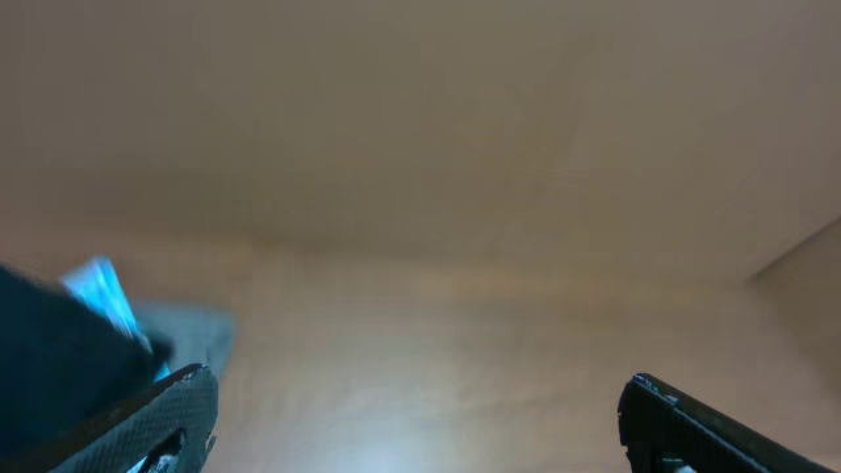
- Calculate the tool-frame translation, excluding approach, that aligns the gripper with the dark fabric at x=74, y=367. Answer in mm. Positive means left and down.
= (313, 200)
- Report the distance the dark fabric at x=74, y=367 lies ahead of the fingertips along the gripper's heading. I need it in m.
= 0.218
